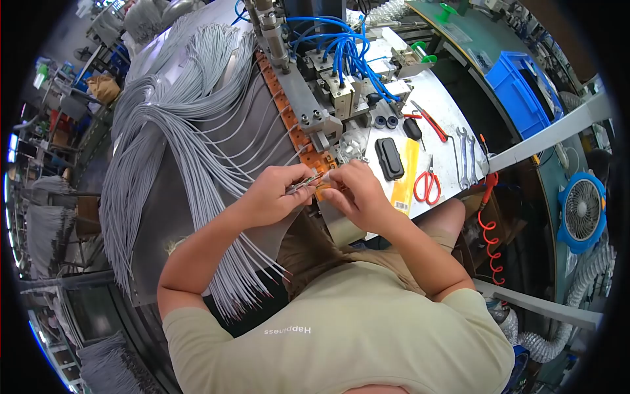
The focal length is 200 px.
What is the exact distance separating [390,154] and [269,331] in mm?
439

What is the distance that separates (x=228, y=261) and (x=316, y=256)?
0.261 meters

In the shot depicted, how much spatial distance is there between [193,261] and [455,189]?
625 millimetres

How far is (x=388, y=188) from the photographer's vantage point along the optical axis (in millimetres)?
467

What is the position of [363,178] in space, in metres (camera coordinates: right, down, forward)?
(0.072, -0.030, 0.286)

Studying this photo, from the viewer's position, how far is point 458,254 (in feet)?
2.529

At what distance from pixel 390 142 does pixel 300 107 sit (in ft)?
0.873

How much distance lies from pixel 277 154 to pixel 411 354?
0.392m

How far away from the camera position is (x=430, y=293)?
1.025 feet

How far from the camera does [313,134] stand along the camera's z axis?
337 mm

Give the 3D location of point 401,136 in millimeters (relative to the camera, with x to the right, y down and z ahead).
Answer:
(232, -169, 486)

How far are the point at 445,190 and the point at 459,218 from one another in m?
0.173

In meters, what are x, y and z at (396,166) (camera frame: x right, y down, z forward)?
(0.196, -0.079, 0.449)

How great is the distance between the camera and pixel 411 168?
0.473m

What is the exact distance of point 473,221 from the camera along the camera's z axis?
852mm

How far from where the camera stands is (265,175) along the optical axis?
268 mm

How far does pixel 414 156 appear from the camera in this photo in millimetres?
475

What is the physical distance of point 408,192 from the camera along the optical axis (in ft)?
1.532
